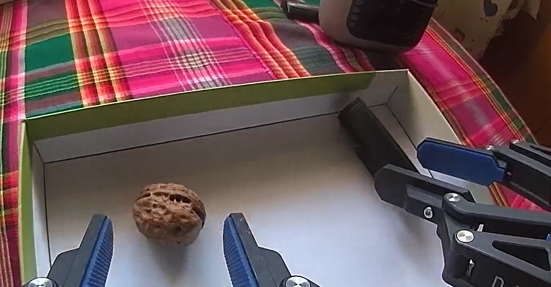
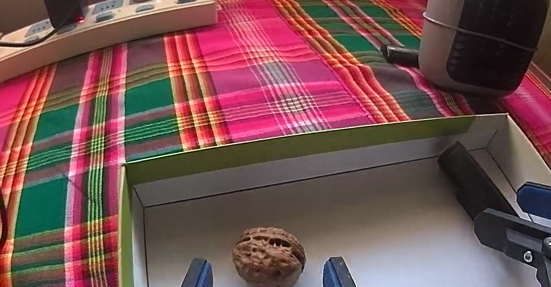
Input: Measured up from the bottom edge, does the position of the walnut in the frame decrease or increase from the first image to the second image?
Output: Decrease
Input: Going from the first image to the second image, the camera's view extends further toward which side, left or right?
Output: Left
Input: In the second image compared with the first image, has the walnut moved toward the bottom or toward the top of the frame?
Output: Toward the bottom
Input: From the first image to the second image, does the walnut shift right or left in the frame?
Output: Right
